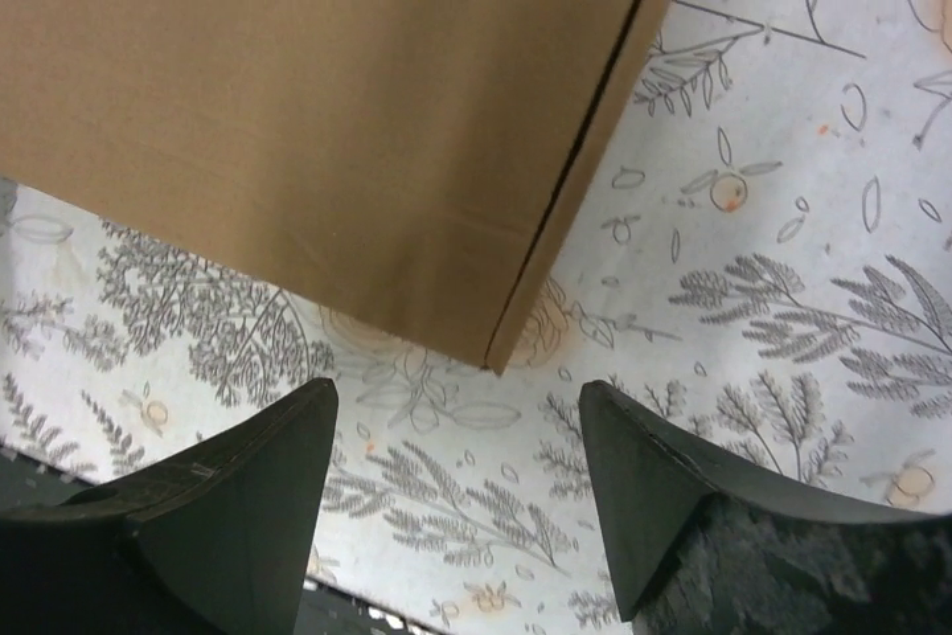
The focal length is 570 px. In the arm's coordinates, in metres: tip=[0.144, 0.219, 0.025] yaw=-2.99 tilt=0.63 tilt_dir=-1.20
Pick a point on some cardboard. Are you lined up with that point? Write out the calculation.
Cardboard: pixel (348, 144)
Going straight down, the gripper lands at: (470, 367)
Gap right in the picture ~ -0.022 m
Gap up in the picture ~ 0.062 m
Picture right, in the arm's axes = (cos(yaw), sin(yaw)) = (cos(-2.99), sin(-2.99)) = (-0.989, -0.151)
Picture up, in the arm's axes = (-sin(yaw), cos(yaw)) = (0.151, -0.989)
Move = gap right * picture right + gap up * picture up = -0.022 * (-0.989, -0.151) + 0.062 * (0.151, -0.989) = (0.031, -0.058) m
Target = tip + move = (0.144, 0.219) + (0.031, -0.058) = (0.175, 0.161) m
Length of the move = sqrt(0.031**2 + (-0.058)**2) = 0.066 m
Lined up (within 0.02 m)? 0.066 >= 0.02, so no
